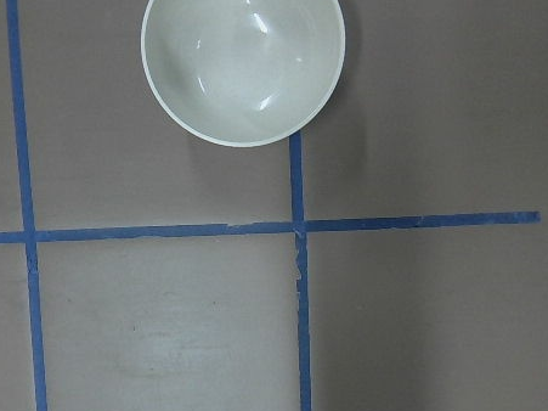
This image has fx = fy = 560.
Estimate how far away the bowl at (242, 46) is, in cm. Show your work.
Real size ≈ 15.7 cm
Edges: (142, 58), (343, 58)
Apparent size = 343 − 142 = 201 px
Depth = focal length × real size / apparent size = 560 × 15.7 / 201 = 43.7 cm
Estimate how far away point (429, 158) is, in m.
0.480
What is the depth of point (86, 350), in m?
0.504
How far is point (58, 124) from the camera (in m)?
0.487
